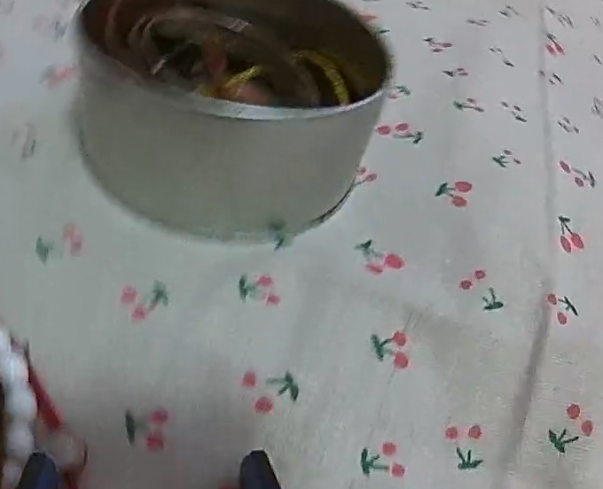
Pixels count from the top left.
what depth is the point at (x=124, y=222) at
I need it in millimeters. Approximately 157 millimeters.
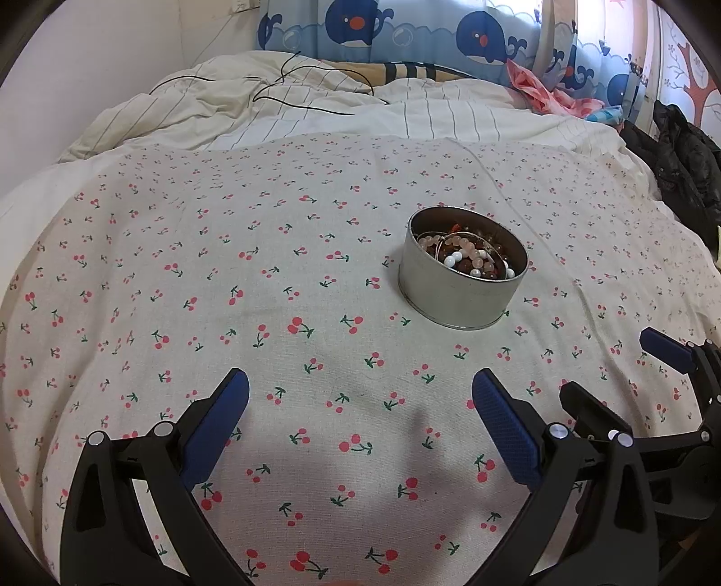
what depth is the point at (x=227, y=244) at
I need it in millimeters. Approximately 238 millimeters.
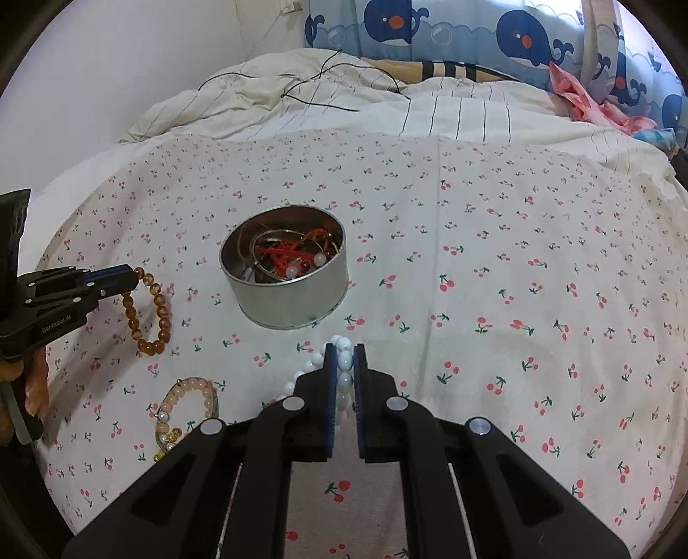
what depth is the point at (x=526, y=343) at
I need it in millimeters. Approximately 144 millimeters.
